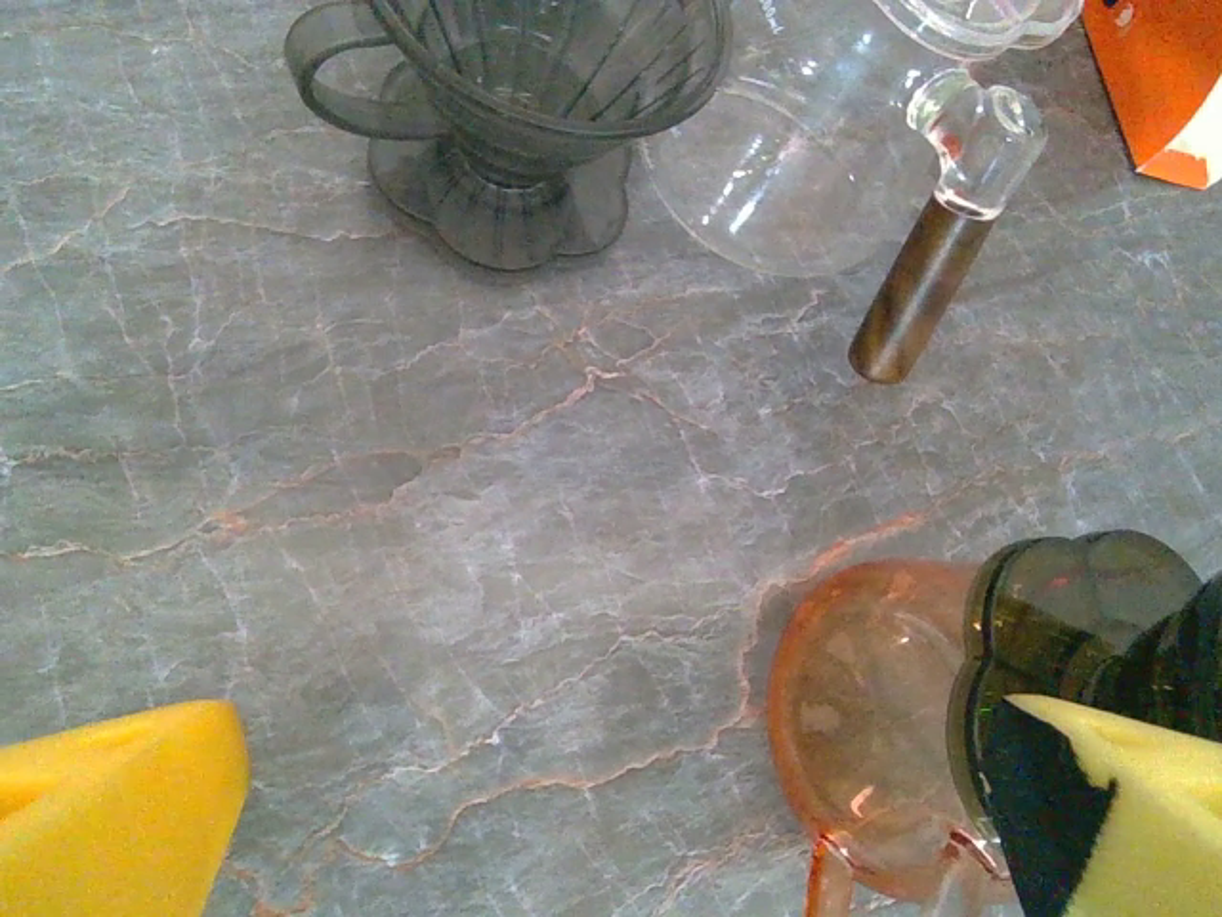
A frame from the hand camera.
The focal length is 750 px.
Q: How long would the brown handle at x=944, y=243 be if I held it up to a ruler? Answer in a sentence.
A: Lengthwise, the brown handle at x=944, y=243 comes in at around 5.8 centimeters.
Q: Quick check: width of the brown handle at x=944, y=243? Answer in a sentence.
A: The true width of the brown handle at x=944, y=243 is 2.1 centimeters.
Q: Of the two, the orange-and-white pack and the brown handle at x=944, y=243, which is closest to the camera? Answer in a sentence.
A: Between the orange-and-white pack and the brown handle at x=944, y=243, the one more in the foreground is the brown handle.
